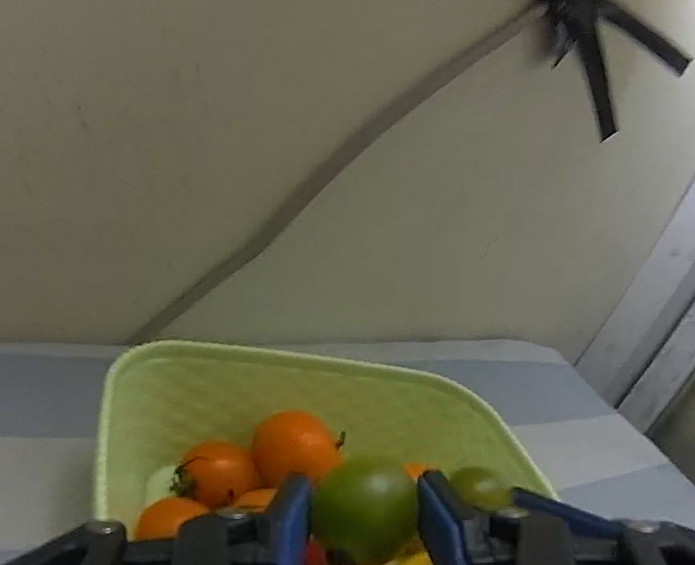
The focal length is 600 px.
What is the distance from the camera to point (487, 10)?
0.295 m

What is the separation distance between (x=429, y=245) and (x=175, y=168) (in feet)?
0.567

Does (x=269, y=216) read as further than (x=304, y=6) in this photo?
Yes

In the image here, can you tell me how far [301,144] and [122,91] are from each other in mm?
96

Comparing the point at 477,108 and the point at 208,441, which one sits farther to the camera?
the point at 477,108

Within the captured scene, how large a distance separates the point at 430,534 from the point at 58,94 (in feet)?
0.735

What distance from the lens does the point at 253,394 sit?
24.4 centimetres

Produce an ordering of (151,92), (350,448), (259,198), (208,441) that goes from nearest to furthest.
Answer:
(208,441)
(151,92)
(350,448)
(259,198)

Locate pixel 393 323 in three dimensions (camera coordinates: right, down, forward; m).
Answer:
(0.032, 0.028, 0.406)

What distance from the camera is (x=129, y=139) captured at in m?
0.253

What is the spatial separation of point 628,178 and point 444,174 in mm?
187

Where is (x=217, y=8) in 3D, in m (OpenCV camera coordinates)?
(-0.057, -0.121, 0.237)

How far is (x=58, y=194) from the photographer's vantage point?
0.250 meters

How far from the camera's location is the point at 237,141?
280 millimetres

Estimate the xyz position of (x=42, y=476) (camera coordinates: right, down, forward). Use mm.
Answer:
(-123, 74, 206)

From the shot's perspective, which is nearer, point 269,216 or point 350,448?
point 350,448

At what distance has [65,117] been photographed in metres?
0.233

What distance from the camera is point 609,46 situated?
0.346 m

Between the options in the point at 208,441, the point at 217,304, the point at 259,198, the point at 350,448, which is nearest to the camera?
the point at 208,441

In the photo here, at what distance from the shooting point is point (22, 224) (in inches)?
9.78

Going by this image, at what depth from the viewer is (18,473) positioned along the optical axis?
0.203m

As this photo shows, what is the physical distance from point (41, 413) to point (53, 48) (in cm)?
15.8

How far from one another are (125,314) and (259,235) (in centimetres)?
8.4
